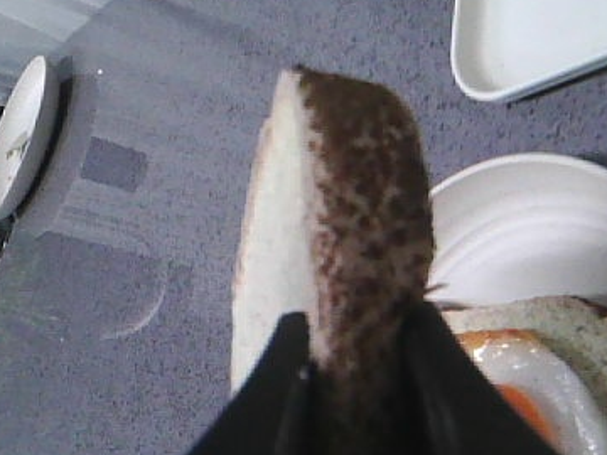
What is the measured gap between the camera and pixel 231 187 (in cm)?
52.0

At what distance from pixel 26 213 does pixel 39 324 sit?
0.210 meters

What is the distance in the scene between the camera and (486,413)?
8.6cm

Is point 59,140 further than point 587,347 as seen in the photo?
Yes

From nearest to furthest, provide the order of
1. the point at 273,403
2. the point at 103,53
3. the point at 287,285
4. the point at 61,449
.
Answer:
the point at 273,403 < the point at 287,285 < the point at 61,449 < the point at 103,53

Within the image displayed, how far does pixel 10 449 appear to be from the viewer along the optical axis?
0.749 m

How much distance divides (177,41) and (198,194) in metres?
0.190

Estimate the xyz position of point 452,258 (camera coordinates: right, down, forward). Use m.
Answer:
(0.058, 0.012, 0.322)

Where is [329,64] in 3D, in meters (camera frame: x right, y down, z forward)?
(0.014, -0.091, 0.458)

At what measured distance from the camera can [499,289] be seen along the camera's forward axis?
0.973ft

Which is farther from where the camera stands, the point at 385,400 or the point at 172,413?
the point at 172,413

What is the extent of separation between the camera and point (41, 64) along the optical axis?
1.036 m

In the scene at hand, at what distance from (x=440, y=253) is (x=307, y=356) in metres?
0.232

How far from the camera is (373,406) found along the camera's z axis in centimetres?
9.1

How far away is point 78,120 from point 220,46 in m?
0.330

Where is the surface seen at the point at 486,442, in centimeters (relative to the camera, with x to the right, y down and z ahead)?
(1.7, 2.0, 8.1)

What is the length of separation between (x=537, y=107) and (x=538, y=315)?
99mm

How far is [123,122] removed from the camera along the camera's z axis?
755 mm

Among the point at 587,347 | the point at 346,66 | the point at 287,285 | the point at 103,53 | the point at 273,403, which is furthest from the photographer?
the point at 103,53

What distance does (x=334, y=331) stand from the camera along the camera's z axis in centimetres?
9.4

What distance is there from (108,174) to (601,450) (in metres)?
0.596

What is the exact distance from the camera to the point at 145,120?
707 millimetres

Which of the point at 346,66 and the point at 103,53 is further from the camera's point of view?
the point at 103,53
